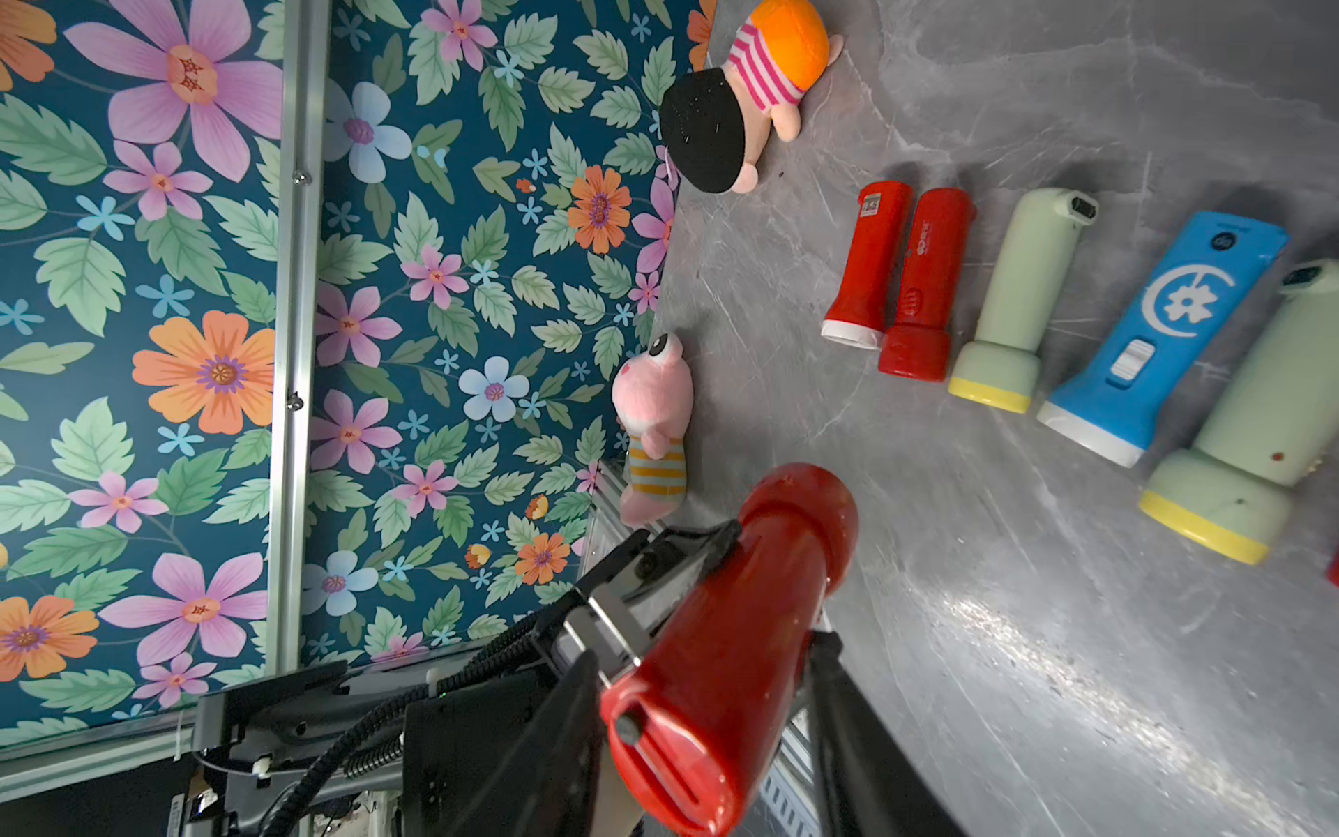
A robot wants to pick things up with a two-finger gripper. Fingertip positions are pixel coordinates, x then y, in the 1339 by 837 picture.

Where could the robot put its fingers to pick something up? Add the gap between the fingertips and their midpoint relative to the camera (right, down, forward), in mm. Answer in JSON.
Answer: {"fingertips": [[978, 303], [1091, 312]], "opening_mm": 61, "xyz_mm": [210, -57, 291]}

